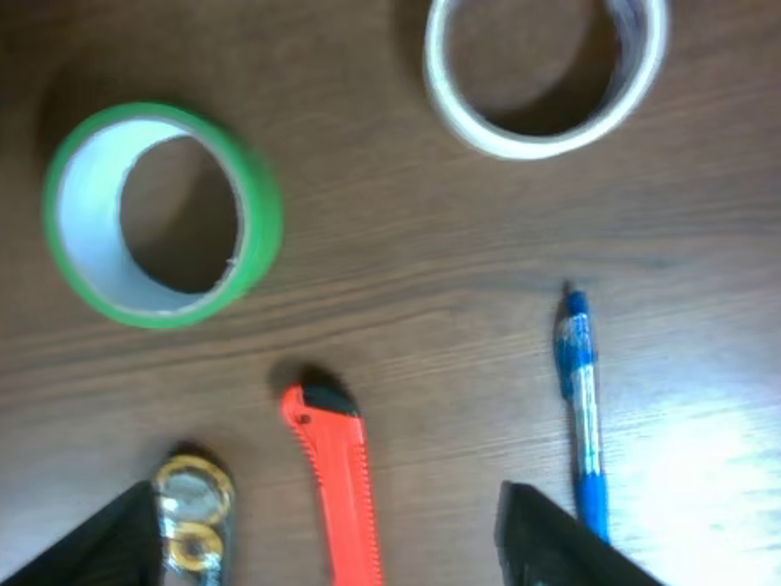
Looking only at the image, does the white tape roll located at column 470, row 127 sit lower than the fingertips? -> No.
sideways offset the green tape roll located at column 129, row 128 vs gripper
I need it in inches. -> 3.3in left.
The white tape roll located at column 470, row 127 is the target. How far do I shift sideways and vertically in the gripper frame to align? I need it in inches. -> 2.1in right, 1.7in up.
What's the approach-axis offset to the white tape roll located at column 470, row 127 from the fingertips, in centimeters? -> 16.4cm.
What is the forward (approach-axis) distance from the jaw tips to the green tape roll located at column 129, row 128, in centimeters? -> 16.1cm.
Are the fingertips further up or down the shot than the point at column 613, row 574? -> Up.
